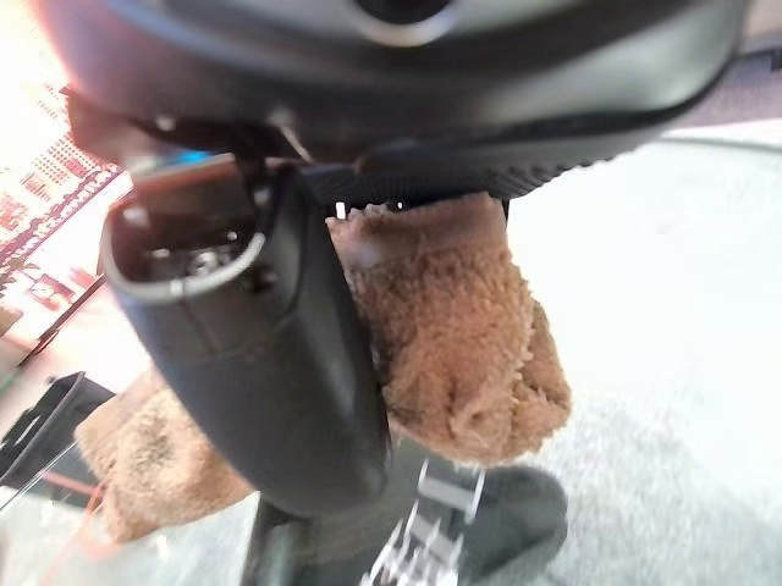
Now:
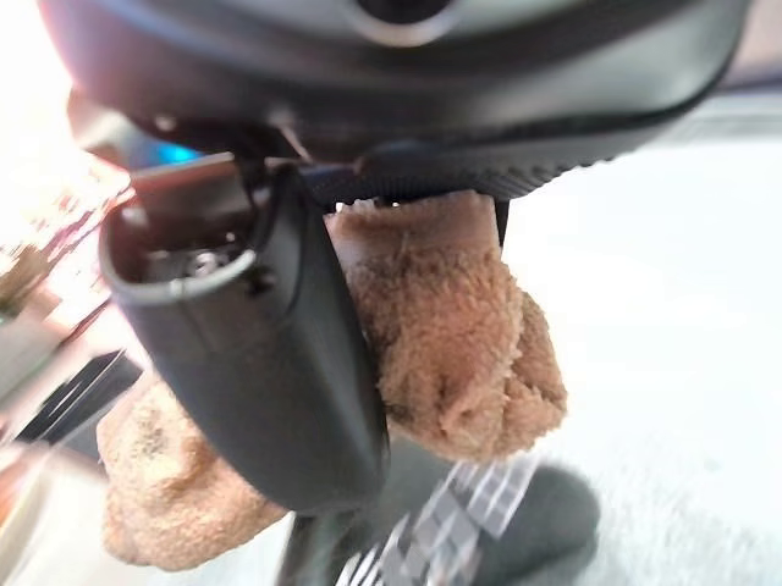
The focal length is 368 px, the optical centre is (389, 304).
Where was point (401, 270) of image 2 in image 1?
moved
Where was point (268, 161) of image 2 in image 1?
on the gripper
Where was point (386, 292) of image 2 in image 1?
moved
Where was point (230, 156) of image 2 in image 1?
on the gripper
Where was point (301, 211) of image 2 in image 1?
on the gripper
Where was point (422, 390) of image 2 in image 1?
moved
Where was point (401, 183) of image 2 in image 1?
on the gripper
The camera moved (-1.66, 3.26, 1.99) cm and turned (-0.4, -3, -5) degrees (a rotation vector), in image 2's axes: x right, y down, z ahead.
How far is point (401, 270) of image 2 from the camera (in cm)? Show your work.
Match in image 1: it moved, so can't triangulate
Depth ≈ 8.1 cm
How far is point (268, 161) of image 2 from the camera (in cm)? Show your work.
Match in image 1: it moves with the camera, so can't triangulate
Depth ≈ 6.0 cm
